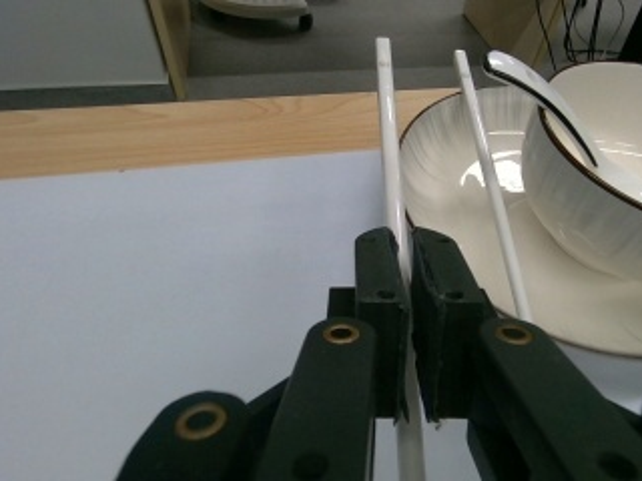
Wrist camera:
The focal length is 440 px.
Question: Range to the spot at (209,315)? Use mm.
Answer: Around 194 mm

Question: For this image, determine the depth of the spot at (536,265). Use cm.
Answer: Around 20.2 cm

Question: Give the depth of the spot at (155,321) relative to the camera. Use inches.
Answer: Around 7.6 in

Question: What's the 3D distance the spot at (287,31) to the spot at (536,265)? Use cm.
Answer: Around 166.0 cm

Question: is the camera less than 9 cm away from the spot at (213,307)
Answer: No

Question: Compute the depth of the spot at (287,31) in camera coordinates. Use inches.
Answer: Around 64.6 in

